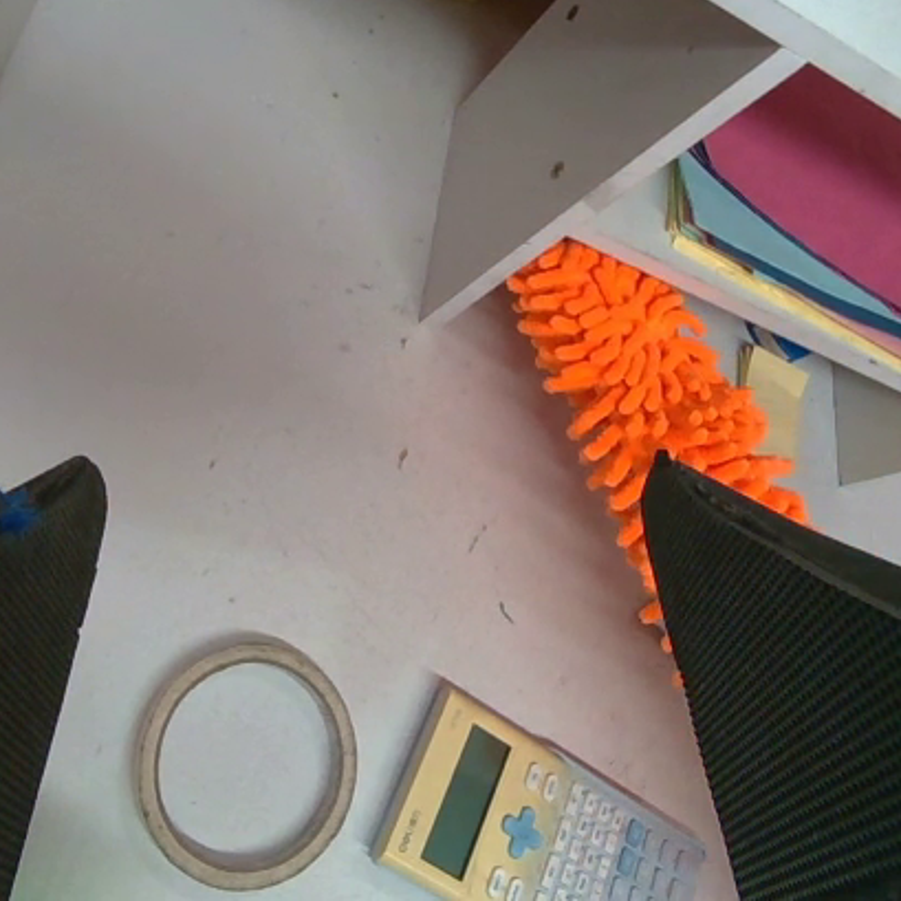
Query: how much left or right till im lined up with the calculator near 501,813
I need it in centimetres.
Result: 5.5cm right
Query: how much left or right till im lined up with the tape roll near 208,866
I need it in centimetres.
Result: 6.5cm left
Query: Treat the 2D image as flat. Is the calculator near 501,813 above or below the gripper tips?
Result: below
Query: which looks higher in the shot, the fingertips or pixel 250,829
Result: the fingertips
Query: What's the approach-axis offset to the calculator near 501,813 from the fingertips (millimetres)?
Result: about 11mm
